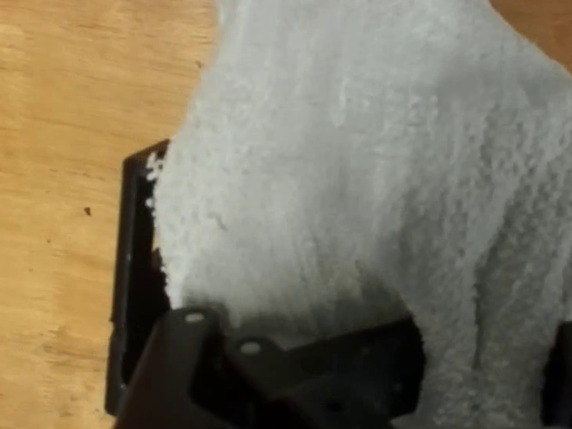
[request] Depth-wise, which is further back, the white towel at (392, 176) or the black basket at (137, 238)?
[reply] The black basket, I'd say.
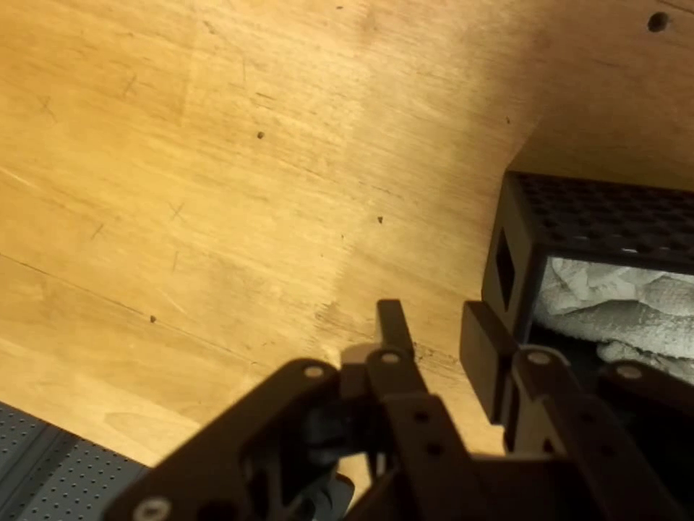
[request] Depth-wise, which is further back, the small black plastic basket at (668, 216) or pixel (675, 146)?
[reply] Pixel (675, 146), I'd say.
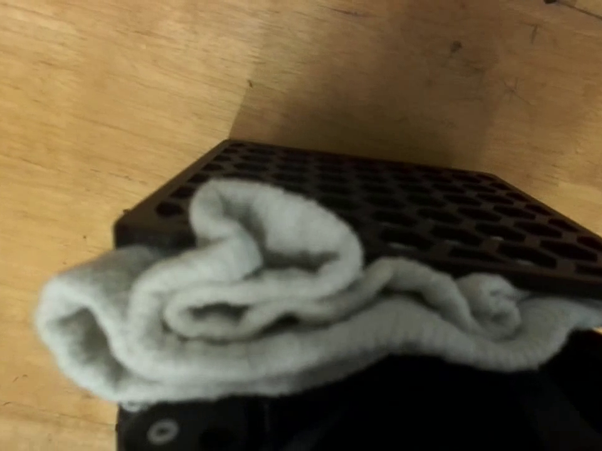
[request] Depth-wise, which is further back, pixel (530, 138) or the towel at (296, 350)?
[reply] Pixel (530, 138), I'd say.
